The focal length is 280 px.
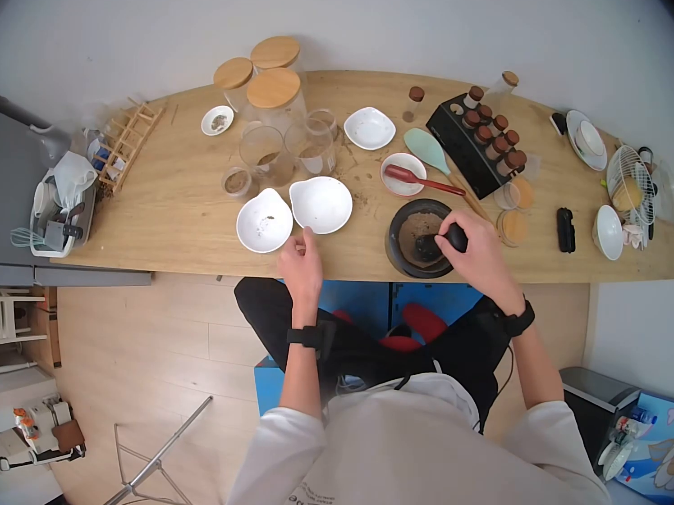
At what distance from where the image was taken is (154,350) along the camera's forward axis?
128.0cm

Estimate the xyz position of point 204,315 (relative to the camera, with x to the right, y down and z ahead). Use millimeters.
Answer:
(-670, 318, 1262)

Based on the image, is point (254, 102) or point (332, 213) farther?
point (332, 213)

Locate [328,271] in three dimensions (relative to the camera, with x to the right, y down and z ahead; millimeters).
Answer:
(-17, 38, 546)

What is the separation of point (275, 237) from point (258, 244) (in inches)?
1.44

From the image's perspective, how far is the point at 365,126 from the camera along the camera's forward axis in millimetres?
556

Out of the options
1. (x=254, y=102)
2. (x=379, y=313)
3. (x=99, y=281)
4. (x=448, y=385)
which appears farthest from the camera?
(x=99, y=281)

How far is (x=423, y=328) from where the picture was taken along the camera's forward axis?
79.7cm

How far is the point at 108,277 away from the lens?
3.890 feet

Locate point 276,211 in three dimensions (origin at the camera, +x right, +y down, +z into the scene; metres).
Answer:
(-0.121, -0.082, 0.542)

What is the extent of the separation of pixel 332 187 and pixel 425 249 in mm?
207

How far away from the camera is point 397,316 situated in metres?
1.042

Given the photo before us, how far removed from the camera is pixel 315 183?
1.686 ft

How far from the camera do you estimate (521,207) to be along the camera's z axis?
51.3cm

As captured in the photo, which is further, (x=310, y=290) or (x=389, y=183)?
(x=389, y=183)

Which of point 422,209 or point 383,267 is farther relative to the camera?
point 383,267

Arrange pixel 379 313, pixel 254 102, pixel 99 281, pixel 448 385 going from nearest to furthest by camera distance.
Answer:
pixel 254 102, pixel 448 385, pixel 379 313, pixel 99 281

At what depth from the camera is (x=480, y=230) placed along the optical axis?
0.340 m

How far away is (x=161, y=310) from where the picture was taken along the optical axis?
1284mm

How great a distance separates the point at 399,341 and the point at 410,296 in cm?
41.0

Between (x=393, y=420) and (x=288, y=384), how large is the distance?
17.2cm

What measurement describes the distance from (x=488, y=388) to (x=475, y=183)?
45.6 centimetres

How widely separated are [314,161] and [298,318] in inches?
10.87
